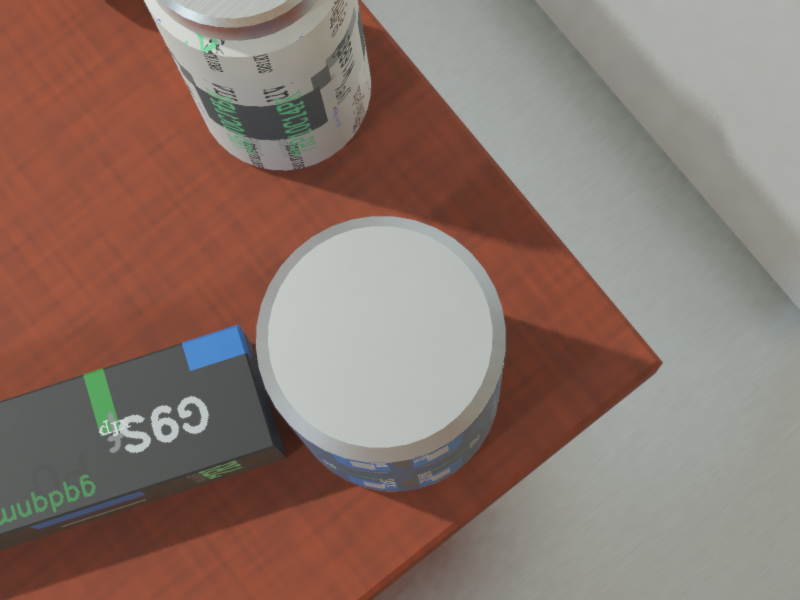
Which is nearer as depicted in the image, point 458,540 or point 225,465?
point 225,465

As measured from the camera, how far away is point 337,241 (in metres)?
0.518

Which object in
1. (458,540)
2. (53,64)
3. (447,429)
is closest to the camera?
(447,429)

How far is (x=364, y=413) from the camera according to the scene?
508mm

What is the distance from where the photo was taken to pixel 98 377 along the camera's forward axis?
58.7 centimetres

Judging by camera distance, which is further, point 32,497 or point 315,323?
point 32,497

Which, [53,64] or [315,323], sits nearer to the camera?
[315,323]

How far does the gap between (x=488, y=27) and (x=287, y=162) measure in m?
0.731

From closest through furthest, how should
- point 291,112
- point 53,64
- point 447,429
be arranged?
point 447,429, point 291,112, point 53,64

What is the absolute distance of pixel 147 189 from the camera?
63.8 centimetres

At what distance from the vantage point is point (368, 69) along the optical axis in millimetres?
619

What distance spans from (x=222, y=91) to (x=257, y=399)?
0.347 ft

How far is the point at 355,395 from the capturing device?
0.509 metres

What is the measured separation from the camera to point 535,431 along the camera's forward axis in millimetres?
616

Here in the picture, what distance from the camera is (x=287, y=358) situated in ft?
1.680

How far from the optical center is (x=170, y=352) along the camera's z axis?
23.13 inches

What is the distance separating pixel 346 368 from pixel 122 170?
0.168 m

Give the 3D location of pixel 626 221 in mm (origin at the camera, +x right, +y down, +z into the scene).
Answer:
(168, -58, 1294)

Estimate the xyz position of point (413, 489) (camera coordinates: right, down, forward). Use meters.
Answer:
(0.005, 0.066, 0.608)

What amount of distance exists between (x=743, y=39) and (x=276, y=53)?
560 mm

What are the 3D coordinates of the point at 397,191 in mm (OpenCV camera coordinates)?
(-1, -39, 634)

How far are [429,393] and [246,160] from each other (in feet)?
0.512

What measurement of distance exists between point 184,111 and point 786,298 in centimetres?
73.5
